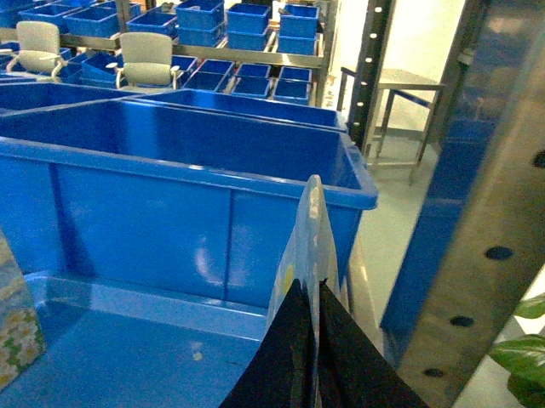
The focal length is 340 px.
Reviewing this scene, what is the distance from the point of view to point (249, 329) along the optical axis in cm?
37.6

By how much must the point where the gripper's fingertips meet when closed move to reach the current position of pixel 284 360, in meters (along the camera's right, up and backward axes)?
(-0.008, -0.007, 0.034)

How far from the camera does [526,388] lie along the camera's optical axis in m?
0.949

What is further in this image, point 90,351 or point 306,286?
point 90,351

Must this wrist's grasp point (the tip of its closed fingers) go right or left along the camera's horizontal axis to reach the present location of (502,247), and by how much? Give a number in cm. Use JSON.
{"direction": "right", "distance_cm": 9.9}

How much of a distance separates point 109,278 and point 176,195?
14.9cm

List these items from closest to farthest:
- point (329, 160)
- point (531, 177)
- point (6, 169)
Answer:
point (531, 177)
point (6, 169)
point (329, 160)

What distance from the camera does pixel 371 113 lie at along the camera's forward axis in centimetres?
79.3

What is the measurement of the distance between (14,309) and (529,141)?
38.8cm

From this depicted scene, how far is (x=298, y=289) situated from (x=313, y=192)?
0.140 feet

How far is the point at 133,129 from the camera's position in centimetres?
67.2

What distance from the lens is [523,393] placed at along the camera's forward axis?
3.134ft

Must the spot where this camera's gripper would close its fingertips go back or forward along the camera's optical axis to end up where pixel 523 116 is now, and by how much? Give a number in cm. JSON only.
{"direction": "forward", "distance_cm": 3.2}

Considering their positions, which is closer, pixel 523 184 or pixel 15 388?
pixel 523 184

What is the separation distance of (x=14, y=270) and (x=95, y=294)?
10.8 cm

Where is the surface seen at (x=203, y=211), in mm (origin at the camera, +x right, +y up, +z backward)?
(-77, -1, -349)

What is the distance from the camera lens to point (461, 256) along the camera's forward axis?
0.167 meters

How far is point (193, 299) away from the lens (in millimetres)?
385

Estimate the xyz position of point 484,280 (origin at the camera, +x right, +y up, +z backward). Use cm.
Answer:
(10.6, -3.6, -17.3)

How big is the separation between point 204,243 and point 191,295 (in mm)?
72

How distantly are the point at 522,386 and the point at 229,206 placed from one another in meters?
1.083

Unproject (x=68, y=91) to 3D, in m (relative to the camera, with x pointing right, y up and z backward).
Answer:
(-0.617, 0.349, -0.994)

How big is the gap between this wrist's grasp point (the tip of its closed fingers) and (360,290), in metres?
0.374

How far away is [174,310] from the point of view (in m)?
0.384

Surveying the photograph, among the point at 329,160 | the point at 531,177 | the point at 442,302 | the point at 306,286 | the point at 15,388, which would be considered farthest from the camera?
the point at 329,160

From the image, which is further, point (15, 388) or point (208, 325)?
point (208, 325)

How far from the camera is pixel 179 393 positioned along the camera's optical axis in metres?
0.312
